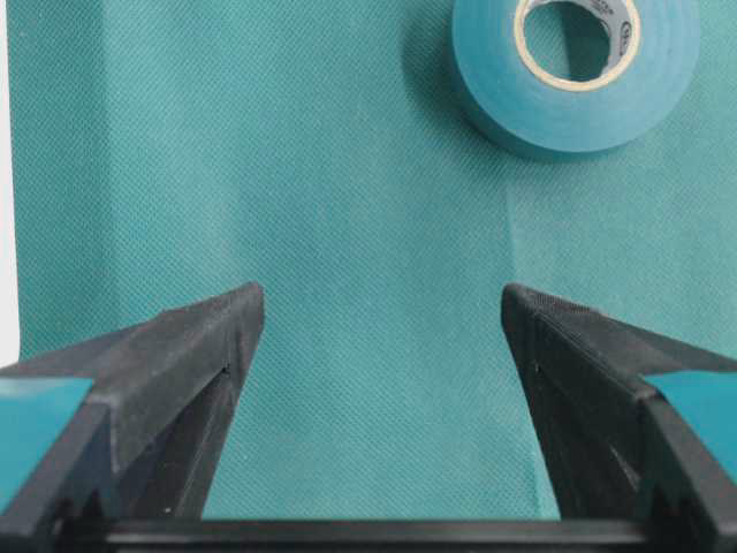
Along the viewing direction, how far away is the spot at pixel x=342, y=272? Approximately 22.4 cm.
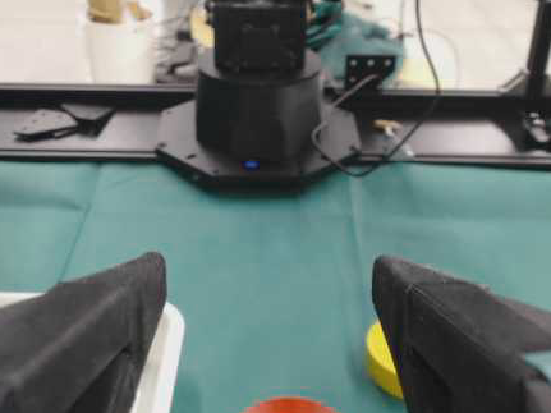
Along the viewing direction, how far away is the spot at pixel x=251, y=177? Approximately 77.3 cm.
